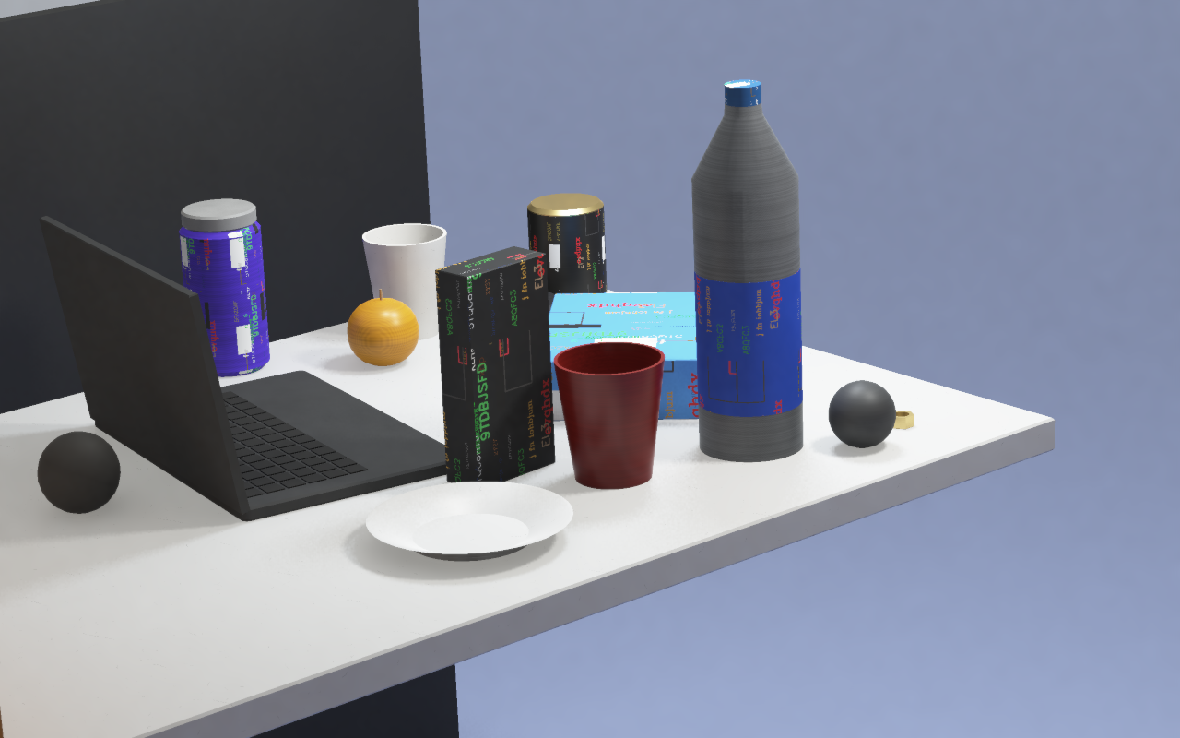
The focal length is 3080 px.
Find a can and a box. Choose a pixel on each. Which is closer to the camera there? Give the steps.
Can: at (570, 241), depth ≈ 294.3 cm
Box: at (496, 365), depth ≈ 250.5 cm
Comparison: 250.5 < 294.3
Closer to the camera: box
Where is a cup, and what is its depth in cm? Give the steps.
Pixel: (610, 410)
Edge pixels: (608, 341), (608, 489)
Span in the image = 489 - 341 = 148 px
True span ≈ 12.8 cm
Depth = focal length · true span / span in the image = 3080 · 12.8 / 148 = 266.4 cm
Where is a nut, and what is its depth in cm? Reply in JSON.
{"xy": [904, 420], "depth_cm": 262.3}
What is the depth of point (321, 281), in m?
3.22
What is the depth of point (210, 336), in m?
2.83
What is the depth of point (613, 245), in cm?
562.8
